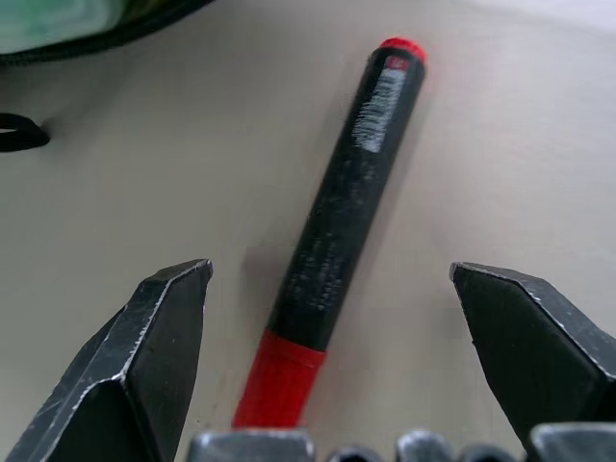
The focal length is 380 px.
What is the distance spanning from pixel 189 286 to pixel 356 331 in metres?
0.05

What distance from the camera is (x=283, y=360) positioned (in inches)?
4.04

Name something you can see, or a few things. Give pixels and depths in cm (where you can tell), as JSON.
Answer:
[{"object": "pale green highlighter", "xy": [48, 19]}, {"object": "red marker", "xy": [336, 222], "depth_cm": 10.6}]

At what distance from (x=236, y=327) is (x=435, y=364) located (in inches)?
2.31

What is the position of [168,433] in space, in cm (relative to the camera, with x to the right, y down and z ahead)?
(-2.4, 3.6, 6.6)

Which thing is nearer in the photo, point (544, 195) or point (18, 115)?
point (544, 195)

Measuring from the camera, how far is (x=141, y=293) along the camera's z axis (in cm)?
7.2

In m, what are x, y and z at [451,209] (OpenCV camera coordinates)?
(0.044, -0.006, 0.111)

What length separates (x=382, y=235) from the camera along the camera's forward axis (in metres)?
0.11

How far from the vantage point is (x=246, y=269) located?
0.12m

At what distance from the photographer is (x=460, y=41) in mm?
119

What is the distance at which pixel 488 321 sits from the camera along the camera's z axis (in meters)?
0.08

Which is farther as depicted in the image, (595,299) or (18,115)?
(18,115)

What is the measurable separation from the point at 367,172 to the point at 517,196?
44mm

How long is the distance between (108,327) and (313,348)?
0.178ft

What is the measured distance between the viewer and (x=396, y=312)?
0.353ft

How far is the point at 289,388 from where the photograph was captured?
0.336 ft
